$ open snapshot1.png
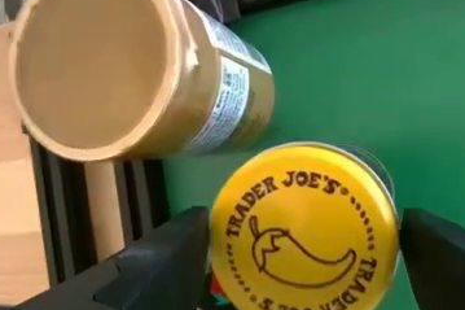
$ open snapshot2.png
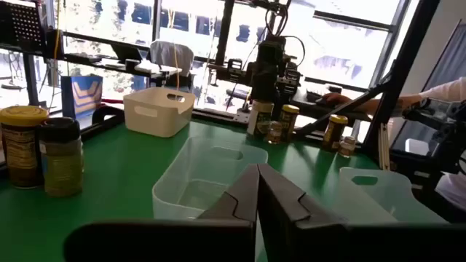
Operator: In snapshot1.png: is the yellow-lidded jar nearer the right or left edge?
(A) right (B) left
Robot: (A) right
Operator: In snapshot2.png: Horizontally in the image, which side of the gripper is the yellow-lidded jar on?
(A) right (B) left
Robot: (B) left
